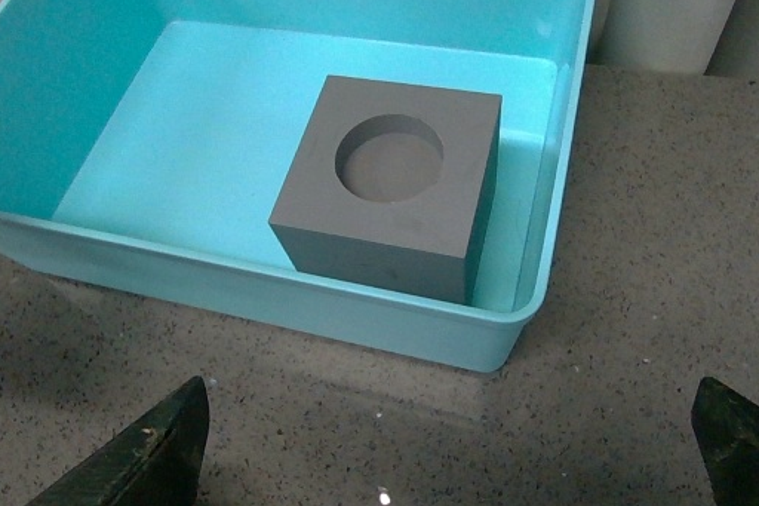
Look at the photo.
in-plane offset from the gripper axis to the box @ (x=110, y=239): 5 in left and 2 in down
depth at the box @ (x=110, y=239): 10 in
